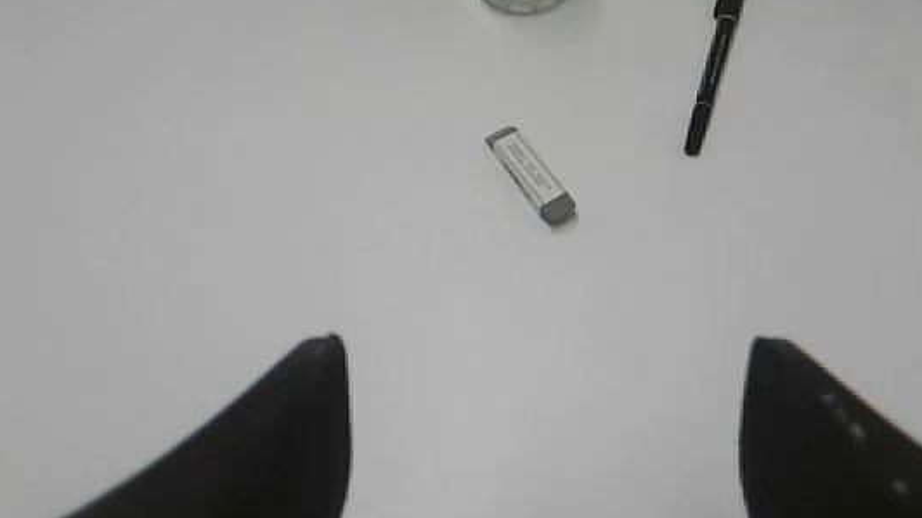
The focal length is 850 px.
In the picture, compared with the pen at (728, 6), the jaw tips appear lower.
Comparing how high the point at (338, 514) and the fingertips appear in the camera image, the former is lower.
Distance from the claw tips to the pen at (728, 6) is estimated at 38.4 cm.
